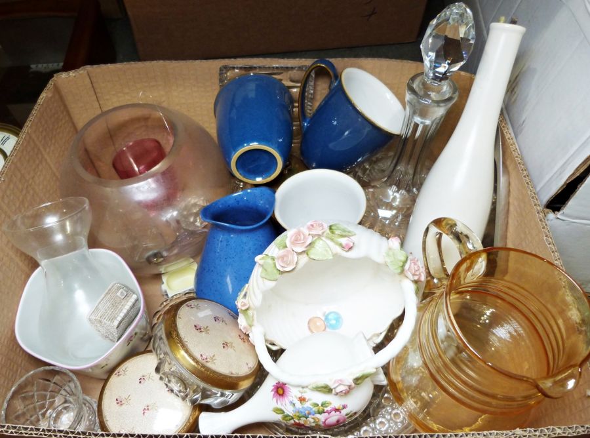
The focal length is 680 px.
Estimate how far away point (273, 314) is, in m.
0.618
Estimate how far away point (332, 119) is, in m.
0.684
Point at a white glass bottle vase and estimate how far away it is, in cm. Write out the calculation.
Pixel: (469, 151)
Opposite edges: (419, 257), (512, 25)
Size in pixels = sqrt((512 - 419)^2 + (257 - 25)^2) = 250 px
True size ≈ 23.7 cm
Distance = focal length * true size / size in pixels = 680 * 23.7 / 250 = 64.5 cm
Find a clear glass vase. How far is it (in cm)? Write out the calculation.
Pixel: (64, 277)
Opposite edges: (48, 202), (82, 364)
Size in pixels = sqrt((82 - 48)^2 + (364 - 202)^2) = 166 px
True size ≈ 15.8 cm
Distance = focal length * true size / size in pixels = 680 * 15.8 / 166 = 64.7 cm
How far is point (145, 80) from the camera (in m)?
0.760
